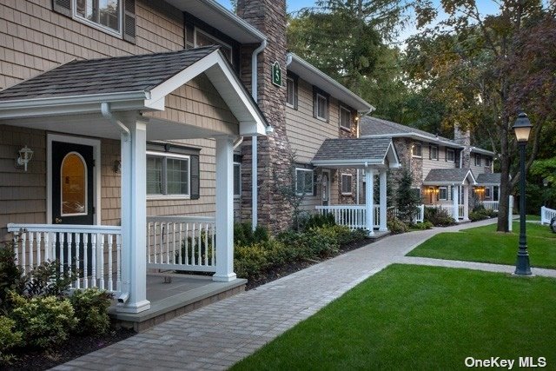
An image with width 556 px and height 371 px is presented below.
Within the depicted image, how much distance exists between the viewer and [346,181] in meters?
22.3

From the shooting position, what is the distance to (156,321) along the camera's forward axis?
666cm

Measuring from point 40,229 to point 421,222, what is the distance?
66.7 ft

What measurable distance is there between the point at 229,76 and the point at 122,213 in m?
2.61

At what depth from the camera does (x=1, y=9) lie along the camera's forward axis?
694cm

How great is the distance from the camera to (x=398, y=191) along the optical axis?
78.9 ft

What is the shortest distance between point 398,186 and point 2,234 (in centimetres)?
2271

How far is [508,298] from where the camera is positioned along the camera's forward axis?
8258mm

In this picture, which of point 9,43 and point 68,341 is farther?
point 9,43

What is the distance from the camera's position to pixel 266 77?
1390 cm

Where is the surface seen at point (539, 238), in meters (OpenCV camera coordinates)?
(9.51, 1.93, 18.59)

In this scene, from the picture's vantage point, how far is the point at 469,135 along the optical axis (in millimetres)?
38969

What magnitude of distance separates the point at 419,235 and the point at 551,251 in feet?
17.3

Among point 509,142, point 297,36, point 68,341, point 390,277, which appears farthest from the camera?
point 297,36

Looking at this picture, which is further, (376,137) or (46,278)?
(376,137)

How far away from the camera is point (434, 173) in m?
32.9

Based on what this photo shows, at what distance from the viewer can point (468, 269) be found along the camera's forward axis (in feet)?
37.0

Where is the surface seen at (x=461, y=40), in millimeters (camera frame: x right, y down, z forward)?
(7402, -5844, 20562)

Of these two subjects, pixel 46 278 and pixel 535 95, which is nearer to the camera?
pixel 46 278

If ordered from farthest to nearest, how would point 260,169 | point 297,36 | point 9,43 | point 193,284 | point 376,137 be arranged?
point 297,36, point 376,137, point 260,169, point 193,284, point 9,43

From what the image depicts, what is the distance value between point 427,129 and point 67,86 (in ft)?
138

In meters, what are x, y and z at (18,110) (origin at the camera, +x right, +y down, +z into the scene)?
(-3.28, -0.95, 6.46)

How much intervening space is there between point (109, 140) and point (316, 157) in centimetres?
1078
